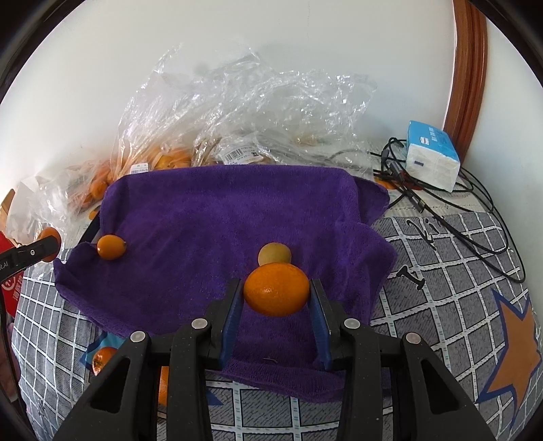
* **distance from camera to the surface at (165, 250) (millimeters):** 204
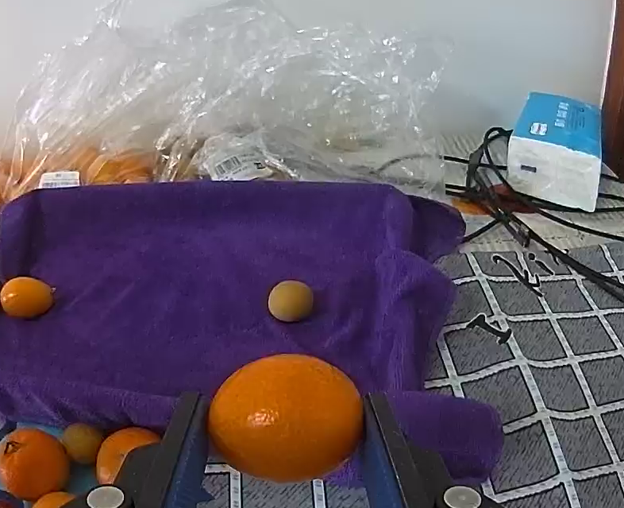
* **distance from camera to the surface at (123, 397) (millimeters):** 231
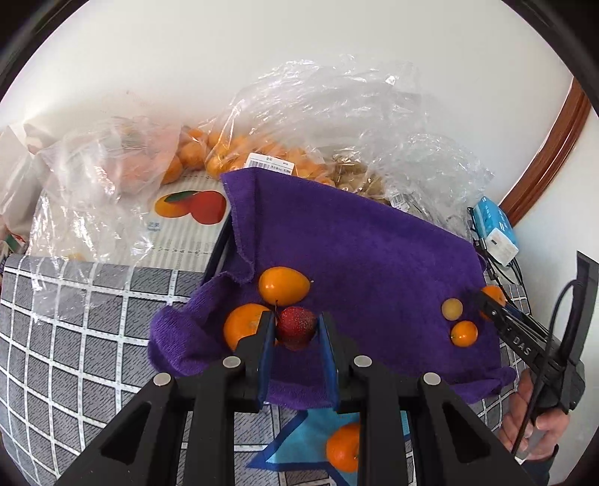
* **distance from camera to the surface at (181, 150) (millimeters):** 245
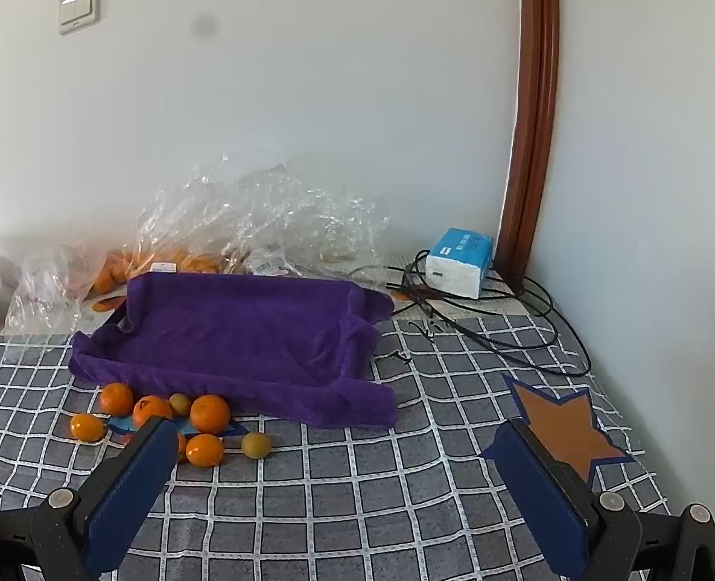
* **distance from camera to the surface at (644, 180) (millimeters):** 369
